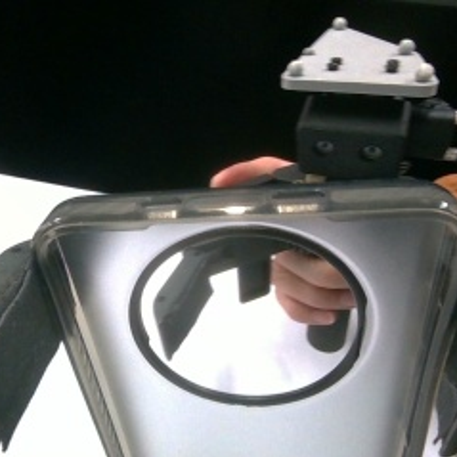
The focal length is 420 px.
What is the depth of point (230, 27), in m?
1.056
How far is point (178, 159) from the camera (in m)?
1.222
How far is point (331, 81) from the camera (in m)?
0.160
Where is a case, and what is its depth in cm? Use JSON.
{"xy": [121, 243], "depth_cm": 7.7}
